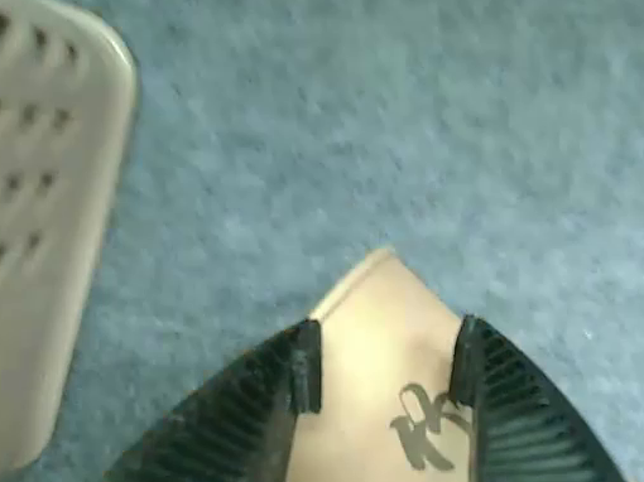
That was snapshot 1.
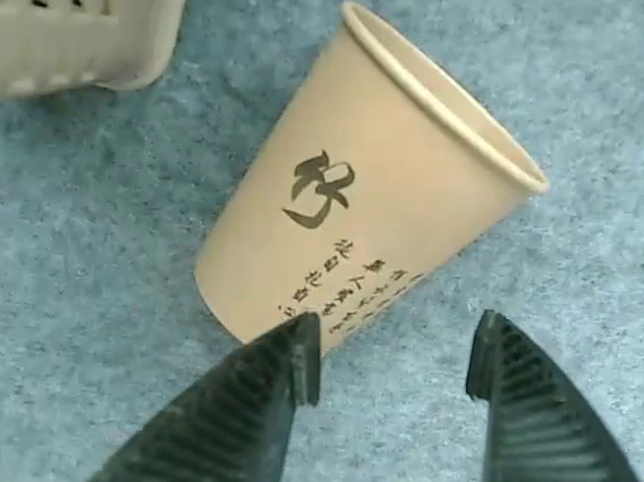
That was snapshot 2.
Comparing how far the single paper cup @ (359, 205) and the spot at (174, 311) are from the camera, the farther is the spot at (174, 311).
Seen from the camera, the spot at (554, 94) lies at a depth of 18.8 cm.
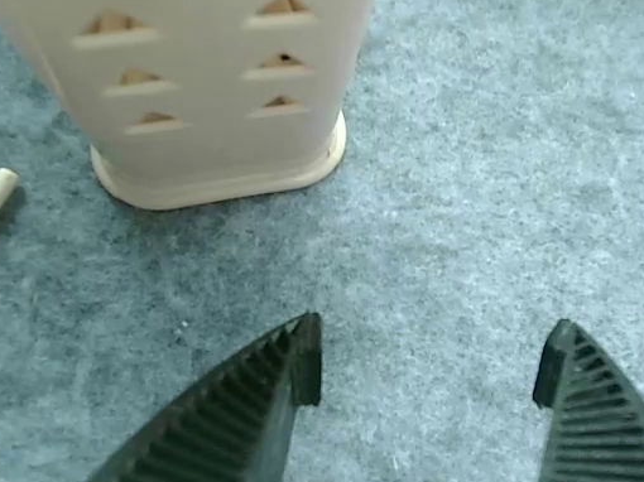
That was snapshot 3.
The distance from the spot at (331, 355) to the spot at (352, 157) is 6.1 cm.
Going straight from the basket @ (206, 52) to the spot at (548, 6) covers 14.6 cm.
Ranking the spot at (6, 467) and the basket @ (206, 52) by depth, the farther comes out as the spot at (6, 467).
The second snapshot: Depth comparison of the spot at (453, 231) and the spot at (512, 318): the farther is the spot at (512, 318).
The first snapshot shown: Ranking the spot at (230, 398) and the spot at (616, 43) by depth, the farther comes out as the spot at (616, 43).
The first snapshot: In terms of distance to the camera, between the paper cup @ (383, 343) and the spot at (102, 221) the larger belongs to the spot at (102, 221).
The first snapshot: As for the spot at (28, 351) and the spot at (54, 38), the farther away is the spot at (28, 351).
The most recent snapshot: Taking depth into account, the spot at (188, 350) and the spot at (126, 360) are 1.5 cm apart.
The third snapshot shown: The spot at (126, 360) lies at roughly 15.3 cm from the camera.
